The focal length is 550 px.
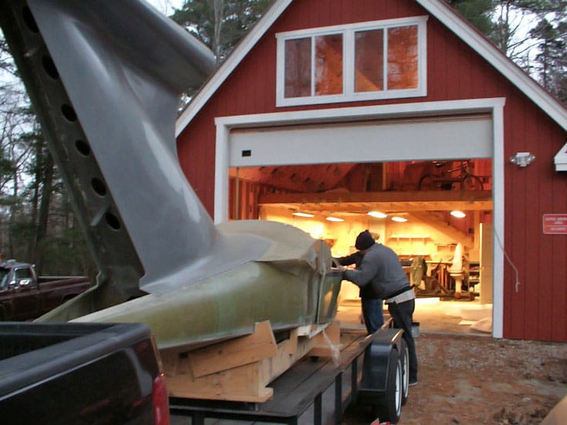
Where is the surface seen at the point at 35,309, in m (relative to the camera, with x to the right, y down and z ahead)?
(-5.22, 2.04, 11.59)

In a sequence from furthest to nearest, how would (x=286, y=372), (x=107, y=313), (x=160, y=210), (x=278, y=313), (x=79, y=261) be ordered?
(x=79, y=261)
(x=286, y=372)
(x=278, y=313)
(x=160, y=210)
(x=107, y=313)

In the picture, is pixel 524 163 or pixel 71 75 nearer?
pixel 71 75

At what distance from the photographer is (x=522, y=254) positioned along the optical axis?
10.4m

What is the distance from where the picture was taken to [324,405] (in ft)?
14.1

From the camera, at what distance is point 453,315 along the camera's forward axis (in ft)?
47.0

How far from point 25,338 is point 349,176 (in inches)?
637

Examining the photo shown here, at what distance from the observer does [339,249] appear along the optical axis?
733 inches

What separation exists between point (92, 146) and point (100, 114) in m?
0.19

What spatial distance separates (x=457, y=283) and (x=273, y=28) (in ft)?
34.0

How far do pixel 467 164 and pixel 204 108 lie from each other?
321 inches

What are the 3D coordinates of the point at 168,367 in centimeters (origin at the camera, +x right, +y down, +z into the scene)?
(-79, 107, 382)

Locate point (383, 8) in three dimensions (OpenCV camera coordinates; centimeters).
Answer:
(206, -419, 1137)

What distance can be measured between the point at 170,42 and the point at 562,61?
31.0 m

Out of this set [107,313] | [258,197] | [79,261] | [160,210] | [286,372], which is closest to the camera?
[107,313]

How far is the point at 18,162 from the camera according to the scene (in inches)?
1012

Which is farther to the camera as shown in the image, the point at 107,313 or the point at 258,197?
the point at 258,197

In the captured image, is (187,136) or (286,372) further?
(187,136)

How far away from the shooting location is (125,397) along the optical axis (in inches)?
76.3

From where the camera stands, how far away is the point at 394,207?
15705 millimetres

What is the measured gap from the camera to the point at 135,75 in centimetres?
366

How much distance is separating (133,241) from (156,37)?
52.3 inches

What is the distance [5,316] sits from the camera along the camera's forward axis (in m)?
10.7
